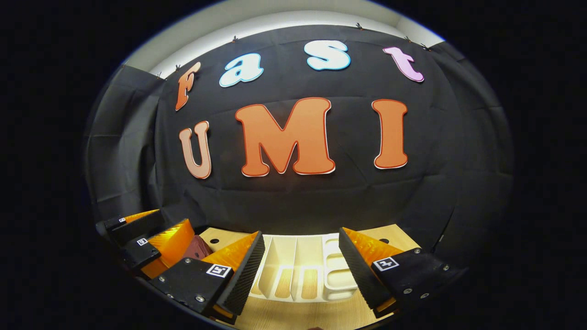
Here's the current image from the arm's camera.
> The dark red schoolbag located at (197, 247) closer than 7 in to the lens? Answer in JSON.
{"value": false}
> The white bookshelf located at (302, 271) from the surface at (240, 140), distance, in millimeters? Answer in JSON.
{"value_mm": 605}
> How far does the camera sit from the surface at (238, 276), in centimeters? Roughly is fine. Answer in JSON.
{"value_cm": 7}
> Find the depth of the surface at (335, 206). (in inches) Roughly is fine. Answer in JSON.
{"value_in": 23}
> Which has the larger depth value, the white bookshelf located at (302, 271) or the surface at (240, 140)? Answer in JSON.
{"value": "surface at (240, 140)"}
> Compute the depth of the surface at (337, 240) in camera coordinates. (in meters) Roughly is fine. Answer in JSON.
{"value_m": 0.38}
